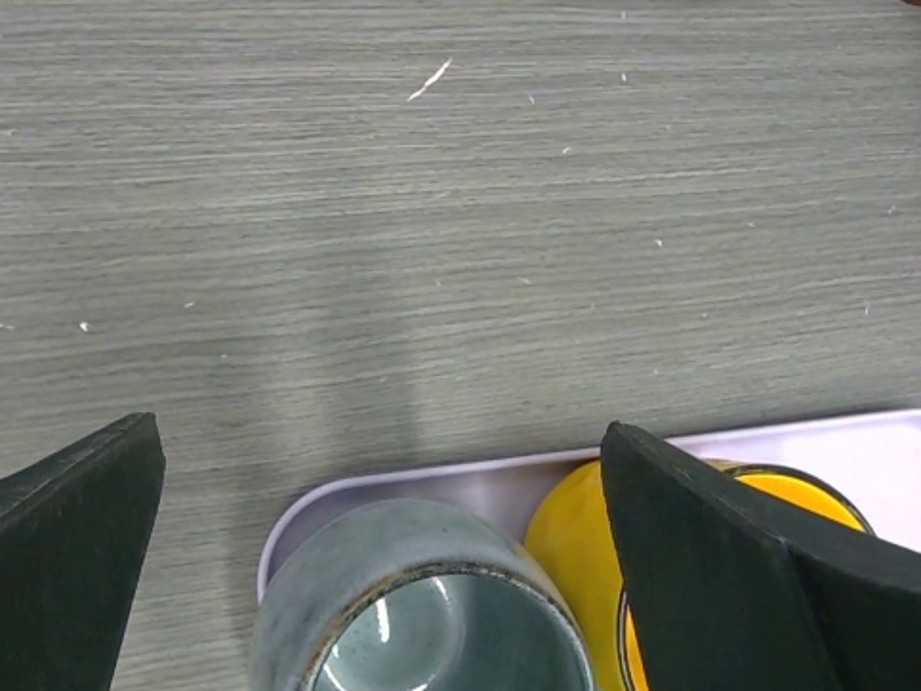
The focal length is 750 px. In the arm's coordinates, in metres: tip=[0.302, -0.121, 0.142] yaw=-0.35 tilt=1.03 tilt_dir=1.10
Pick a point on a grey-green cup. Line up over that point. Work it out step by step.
Grey-green cup: at (428, 678)
Spot straight below the gripper: (312, 439)
Error right in the picture ≈ 0.042 m
Error up in the picture ≈ -0.083 m
Picture right, in the arm's axes = (cos(yaw), sin(yaw)) = (cos(-0.35), sin(-0.35)) = (0.939, -0.343)
Picture up, in the arm's axes = (-sin(yaw), cos(yaw)) = (0.343, 0.939)
Move = error right × picture right + error up × picture up = 0.042 × (0.939, -0.343) + (-0.083) × (0.343, 0.939) = (0.011, -0.092) m
Target = tip + move = (0.302, -0.121) + (0.011, -0.092) = (0.313, -0.213) m
Length of the move = √(0.011² + (-0.092)²) = 0.093 m
Lined up before moving (within 0.02 m)? 0.093 ≥ 0.02, so no
